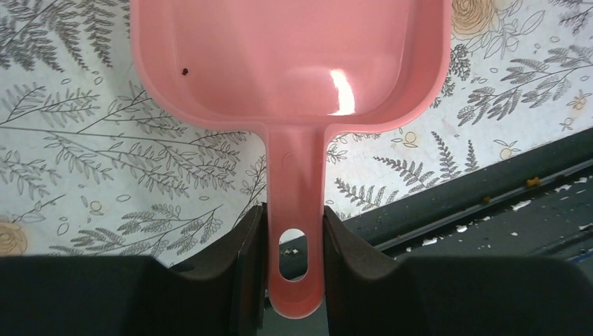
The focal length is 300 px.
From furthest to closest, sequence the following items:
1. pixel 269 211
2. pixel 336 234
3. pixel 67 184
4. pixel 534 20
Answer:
pixel 534 20
pixel 67 184
pixel 269 211
pixel 336 234

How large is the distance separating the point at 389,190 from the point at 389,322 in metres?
0.167

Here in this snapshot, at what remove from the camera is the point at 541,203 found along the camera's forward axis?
21.8 centimetres

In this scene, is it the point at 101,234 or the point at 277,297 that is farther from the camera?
the point at 101,234

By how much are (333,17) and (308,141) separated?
71 millimetres

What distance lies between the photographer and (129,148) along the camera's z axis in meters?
0.175

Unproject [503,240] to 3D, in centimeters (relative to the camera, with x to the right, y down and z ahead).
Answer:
(15.1, 5.1, 21.9)

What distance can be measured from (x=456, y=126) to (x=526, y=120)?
0.053m

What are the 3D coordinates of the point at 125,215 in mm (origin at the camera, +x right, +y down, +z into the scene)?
(-104, 27, 181)

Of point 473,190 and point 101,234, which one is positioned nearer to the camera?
point 101,234

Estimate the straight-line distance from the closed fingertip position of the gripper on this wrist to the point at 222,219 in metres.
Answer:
0.062

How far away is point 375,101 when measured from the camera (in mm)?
156

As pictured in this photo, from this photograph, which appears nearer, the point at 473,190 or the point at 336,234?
the point at 336,234

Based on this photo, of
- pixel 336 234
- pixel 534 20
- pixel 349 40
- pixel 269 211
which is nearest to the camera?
pixel 336 234

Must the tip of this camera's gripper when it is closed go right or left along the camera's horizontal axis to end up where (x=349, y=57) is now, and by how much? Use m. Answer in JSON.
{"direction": "right", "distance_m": 0.028}

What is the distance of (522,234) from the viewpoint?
0.220m

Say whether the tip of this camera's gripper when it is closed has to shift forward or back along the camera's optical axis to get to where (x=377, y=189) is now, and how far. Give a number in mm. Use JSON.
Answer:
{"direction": "forward", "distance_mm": 51}

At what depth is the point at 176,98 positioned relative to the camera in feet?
0.443

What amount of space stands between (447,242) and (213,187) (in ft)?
0.542

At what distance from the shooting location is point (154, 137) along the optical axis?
176 millimetres

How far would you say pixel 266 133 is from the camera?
0.406 ft

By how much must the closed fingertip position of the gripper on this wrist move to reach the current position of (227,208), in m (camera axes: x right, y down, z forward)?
(-0.042, 0.005, 0.039)

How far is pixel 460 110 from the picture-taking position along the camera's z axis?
0.199 m

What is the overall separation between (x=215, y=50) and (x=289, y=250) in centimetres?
12.8

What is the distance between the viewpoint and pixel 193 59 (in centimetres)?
14.9

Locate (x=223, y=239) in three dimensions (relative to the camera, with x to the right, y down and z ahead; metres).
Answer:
(-0.024, 0.022, 0.098)

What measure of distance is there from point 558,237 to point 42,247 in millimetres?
352
